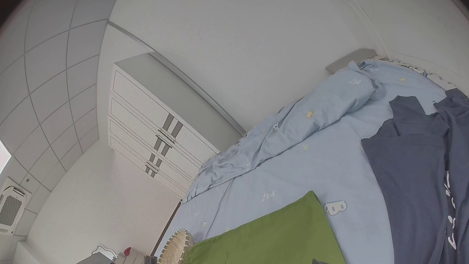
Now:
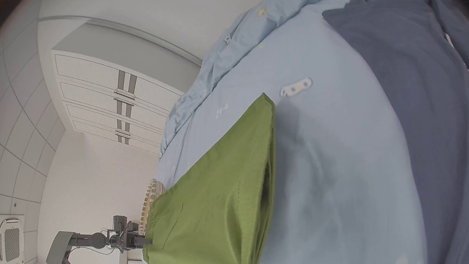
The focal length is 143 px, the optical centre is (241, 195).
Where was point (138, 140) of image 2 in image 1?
[164, 177]
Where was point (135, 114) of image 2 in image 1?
[170, 155]
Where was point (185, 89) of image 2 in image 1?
[222, 150]
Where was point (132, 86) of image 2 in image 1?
[176, 131]
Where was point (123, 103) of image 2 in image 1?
[163, 142]
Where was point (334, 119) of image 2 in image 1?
[357, 241]
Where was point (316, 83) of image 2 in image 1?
[349, 209]
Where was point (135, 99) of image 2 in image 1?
[175, 143]
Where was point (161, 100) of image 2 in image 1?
[198, 151]
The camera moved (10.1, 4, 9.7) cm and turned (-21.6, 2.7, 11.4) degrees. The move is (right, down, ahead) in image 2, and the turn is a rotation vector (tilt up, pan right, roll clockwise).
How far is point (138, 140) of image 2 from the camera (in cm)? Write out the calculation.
Same point in image 1: (164, 177)
Lens distortion: too large to triangulate
Estimated depth: about 182.4 cm
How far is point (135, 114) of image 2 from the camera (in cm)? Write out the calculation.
Same point in image 1: (170, 155)
Lens distortion: too large to triangulate
Estimated depth: about 128.7 cm
